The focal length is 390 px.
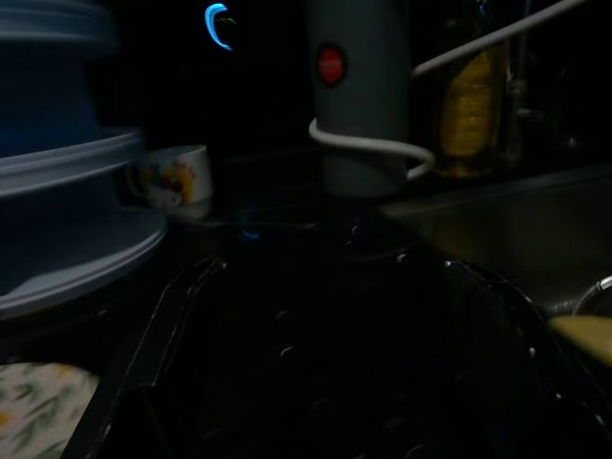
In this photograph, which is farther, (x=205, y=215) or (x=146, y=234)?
(x=205, y=215)

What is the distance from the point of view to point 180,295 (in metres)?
0.08

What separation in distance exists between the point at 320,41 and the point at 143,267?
0.953 ft

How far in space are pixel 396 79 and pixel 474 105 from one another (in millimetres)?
134

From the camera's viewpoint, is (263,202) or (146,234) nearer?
(146,234)

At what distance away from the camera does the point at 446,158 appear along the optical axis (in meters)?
0.52

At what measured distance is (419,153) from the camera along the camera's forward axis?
0.43 meters

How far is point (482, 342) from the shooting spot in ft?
0.27

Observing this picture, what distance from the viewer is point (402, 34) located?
0.41 metres

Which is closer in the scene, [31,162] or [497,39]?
[31,162]

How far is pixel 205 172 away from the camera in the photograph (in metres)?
0.45

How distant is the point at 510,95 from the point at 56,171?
53.0cm

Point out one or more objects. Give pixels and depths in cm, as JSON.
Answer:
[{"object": "small printed mug", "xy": [177, 180], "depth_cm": 42.9}, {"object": "grey kettle", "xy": [358, 96], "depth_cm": 41.8}]

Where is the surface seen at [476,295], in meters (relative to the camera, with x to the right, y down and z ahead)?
(0.037, 0.015, 0.086)

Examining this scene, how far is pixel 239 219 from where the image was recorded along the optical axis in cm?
44.0

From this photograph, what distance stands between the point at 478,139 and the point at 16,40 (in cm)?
48.0

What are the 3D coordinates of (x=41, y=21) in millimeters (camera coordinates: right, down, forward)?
(-186, -144, 268)

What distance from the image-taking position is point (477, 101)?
19.23 inches
